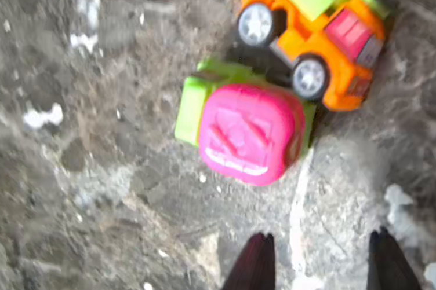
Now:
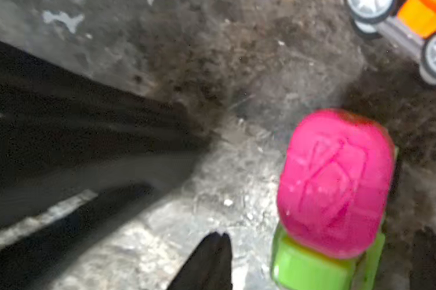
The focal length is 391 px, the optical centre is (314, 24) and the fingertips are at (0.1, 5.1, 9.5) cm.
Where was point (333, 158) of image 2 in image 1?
[241, 122]
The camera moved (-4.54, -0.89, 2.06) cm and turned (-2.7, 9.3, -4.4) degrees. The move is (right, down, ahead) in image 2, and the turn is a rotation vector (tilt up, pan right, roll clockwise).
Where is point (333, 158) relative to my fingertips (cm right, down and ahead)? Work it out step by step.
In image 1: (241, 122)
Lens distortion: small
Corrected for the turn = (241, 122) rotated by (2.7, -9.3, 4.4) degrees = (167, 98)
Shift in x = 167 - 333 = -166 px
Pixels from centre = 167 - 314 = -147 px
Depth = (focal length × move right - pixels from centre × move ahead) / shift = (391 × (-4.54) - (-147) × 2.06) / (-166) = (-1775.14 - (-302.82)) / (-166) = -1472.32 / (-166) = 8.9 cm
Right of the camera ≈ 0.4 cm
Down from the camera ≈ 2.8 cm
From the fingertips = (right, down, depth) - fingertips = (0.4, 2.8, 8.9) - (0.1, 5.1, 9.5) = (0.3, -2.3, -0.6) cm
Would the fingertips close on that exact spot? no
